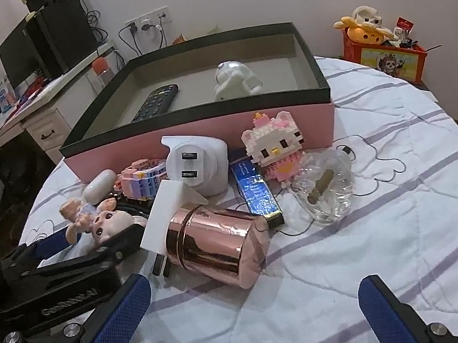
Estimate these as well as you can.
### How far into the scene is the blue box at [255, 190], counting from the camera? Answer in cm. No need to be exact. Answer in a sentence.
Measured from the camera, the blue box at [255, 190] is 18 cm away.

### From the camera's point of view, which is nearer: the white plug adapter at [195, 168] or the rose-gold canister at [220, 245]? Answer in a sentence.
Depth-wise, of the white plug adapter at [195, 168] and the rose-gold canister at [220, 245], the nearer is the rose-gold canister.

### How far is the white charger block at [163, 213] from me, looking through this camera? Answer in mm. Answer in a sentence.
Along the camera's viewing axis, the white charger block at [163, 213] is 154 mm out.

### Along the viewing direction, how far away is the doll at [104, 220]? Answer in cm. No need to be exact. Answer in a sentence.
The range from the camera to the doll at [104, 220] is 17 cm.

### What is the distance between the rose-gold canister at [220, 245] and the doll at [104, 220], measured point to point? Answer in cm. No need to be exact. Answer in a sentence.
The actual distance between the rose-gold canister at [220, 245] and the doll at [104, 220] is close to 10 cm.

